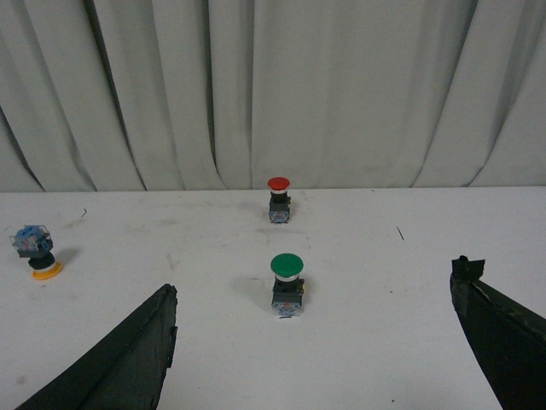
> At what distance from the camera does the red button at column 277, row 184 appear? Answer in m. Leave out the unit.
0.58
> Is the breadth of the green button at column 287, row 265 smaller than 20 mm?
no
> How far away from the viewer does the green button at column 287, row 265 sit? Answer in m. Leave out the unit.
0.40
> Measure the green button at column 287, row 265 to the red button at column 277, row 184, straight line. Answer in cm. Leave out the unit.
21
